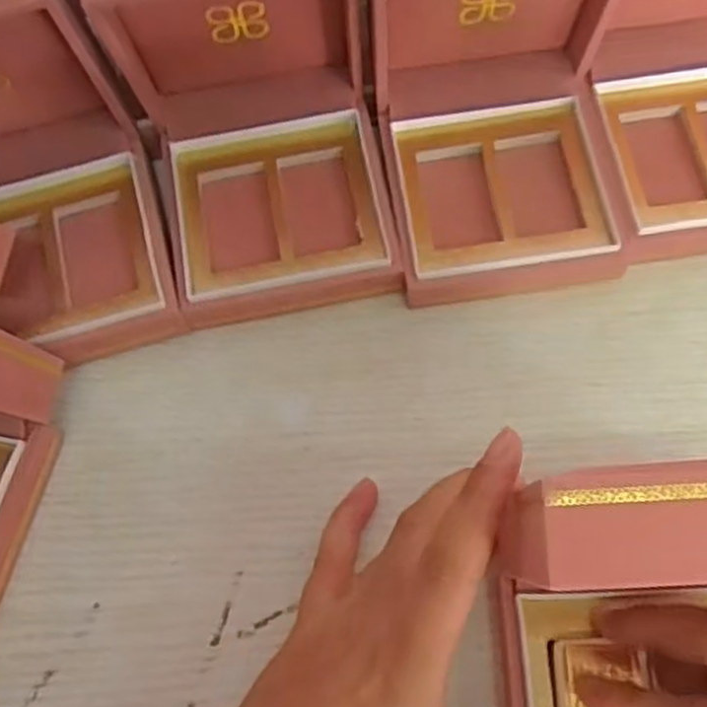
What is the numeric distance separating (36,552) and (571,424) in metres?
0.203

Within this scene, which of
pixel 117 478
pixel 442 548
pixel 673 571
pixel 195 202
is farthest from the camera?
pixel 195 202

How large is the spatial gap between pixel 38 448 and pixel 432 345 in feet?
0.502

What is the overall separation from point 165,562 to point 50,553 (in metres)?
0.042

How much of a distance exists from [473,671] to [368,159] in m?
0.203

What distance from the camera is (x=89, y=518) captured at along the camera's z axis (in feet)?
0.924

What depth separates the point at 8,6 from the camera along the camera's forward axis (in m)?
0.252

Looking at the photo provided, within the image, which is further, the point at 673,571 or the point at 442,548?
the point at 442,548

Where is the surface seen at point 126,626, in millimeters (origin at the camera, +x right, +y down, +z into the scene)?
(-79, 96, 265)

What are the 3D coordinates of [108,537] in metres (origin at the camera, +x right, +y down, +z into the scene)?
(-0.089, 0.067, 0.277)

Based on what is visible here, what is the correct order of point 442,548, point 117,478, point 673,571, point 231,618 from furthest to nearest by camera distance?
point 117,478, point 231,618, point 442,548, point 673,571

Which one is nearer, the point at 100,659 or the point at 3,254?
the point at 100,659

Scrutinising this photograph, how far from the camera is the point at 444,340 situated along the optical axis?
30.4 cm

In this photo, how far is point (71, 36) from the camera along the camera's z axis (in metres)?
0.266

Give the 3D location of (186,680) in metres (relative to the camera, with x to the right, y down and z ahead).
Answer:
(-0.056, 0.111, 0.254)

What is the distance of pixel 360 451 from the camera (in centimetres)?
28.5

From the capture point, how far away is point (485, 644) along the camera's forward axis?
9.79 inches

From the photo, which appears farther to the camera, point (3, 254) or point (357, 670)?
point (3, 254)

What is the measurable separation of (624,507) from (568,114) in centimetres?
21.4

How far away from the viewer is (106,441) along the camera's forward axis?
0.296 m

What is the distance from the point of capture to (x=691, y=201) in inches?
12.04

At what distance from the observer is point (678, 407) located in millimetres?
281

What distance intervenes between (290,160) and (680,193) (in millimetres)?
165
